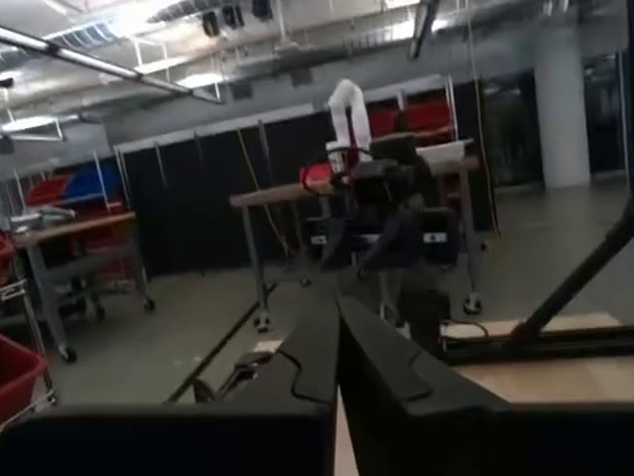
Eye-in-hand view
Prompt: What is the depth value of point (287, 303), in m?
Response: About 3.350 m.

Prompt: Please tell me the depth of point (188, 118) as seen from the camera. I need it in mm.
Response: About 5082 mm.

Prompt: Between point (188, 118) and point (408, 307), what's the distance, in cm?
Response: About 490.8 cm.

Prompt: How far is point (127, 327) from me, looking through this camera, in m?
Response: About 3.606 m.

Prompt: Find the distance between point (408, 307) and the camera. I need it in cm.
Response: About 75.0 cm.

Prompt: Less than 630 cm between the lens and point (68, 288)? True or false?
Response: True.

